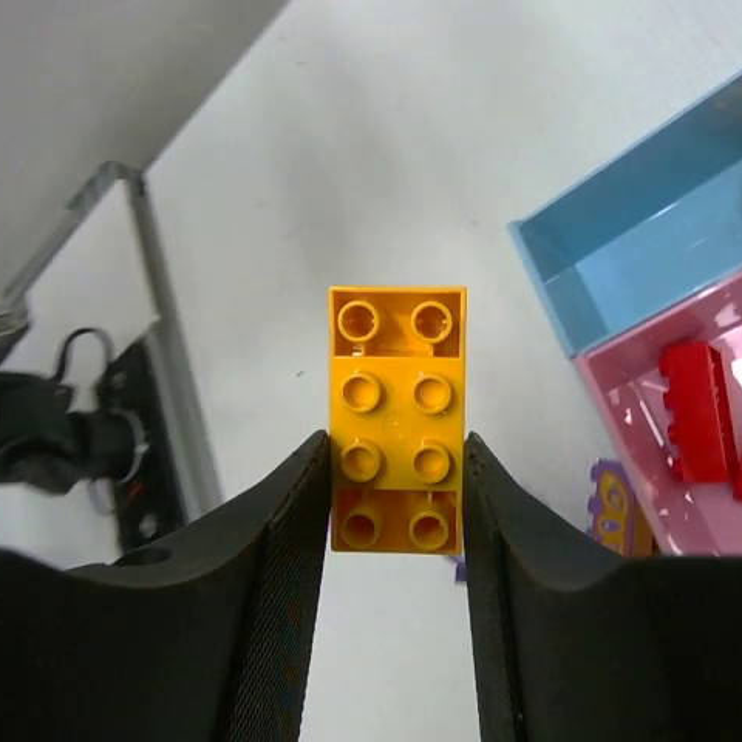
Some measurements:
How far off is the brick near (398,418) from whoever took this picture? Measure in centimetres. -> Depth: 13.7 cm.
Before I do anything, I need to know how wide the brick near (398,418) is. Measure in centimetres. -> Somewhere near 3.1 cm.
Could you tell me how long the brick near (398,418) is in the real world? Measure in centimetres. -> Maybe 6.2 cm.
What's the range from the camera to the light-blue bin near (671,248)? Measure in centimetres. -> It's 31.8 cm away.
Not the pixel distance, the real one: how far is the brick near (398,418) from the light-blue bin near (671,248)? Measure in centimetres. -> Around 24.0 cm.
